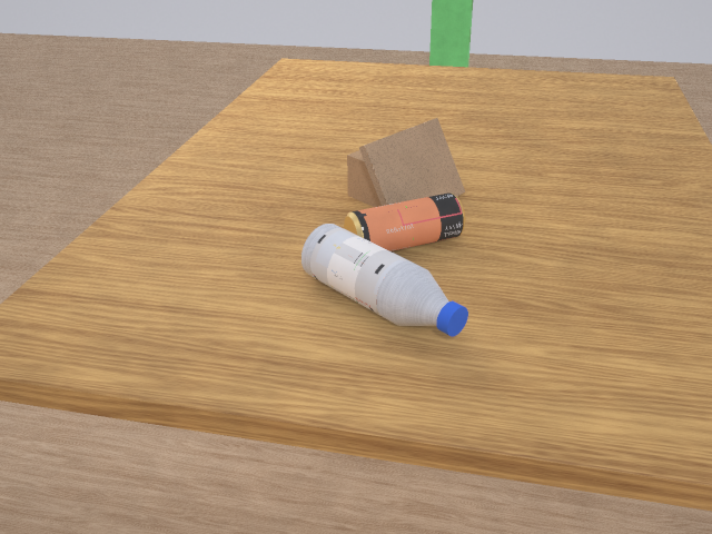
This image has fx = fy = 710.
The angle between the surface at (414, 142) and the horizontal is 59 degrees.
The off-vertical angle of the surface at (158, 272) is 90 degrees.
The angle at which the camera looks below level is 31 degrees.
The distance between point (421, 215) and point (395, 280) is 157 mm.
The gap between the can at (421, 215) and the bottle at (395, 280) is 10 mm.
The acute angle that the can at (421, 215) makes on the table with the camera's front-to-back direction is 68 degrees.
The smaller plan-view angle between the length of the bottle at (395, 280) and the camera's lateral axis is 46 degrees.
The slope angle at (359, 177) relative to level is 90 degrees.
